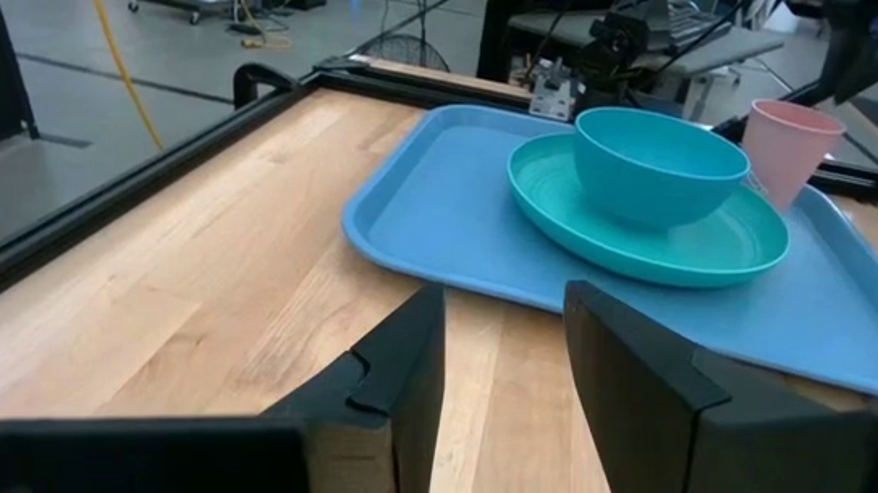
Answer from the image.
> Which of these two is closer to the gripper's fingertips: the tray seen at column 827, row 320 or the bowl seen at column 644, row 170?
the bowl
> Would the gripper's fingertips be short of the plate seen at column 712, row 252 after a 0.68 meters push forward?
no
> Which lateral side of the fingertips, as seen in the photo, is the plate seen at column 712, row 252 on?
right
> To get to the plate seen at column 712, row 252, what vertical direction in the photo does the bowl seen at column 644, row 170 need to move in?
down
